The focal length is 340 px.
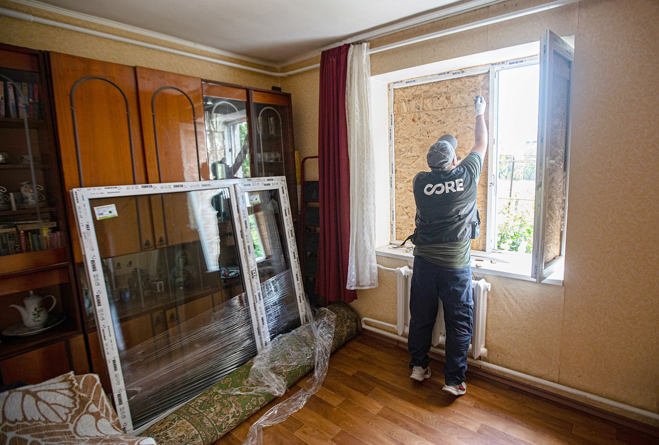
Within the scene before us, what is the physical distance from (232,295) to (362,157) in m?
1.48

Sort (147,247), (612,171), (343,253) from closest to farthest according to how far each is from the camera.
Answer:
(612,171) < (147,247) < (343,253)

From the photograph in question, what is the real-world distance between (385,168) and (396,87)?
0.69 metres

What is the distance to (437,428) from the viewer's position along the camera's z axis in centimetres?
198

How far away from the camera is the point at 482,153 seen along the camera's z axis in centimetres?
222

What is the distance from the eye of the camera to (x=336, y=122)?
2.88 meters

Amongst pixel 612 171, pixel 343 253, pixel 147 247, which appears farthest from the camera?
pixel 343 253

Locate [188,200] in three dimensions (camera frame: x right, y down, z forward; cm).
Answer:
(-103, -16, 247)

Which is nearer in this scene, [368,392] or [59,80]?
[59,80]

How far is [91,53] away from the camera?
2.32 m

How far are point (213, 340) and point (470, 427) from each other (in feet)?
5.70

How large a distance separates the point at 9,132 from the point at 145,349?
1436 millimetres

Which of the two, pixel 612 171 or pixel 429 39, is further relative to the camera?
pixel 429 39

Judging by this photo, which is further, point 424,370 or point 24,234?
point 424,370

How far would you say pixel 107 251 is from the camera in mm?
2055

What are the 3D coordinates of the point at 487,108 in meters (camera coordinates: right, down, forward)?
(1.15, -0.82, 2.47)

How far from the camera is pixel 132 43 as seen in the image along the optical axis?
245 cm

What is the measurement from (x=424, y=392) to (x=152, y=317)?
1.88 meters

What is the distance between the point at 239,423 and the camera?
210cm

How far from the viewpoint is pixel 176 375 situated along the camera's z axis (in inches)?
87.0

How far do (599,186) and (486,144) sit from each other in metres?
0.67

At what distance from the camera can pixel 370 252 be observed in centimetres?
281

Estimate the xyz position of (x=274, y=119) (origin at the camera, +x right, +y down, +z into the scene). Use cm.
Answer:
(-52, -96, 317)
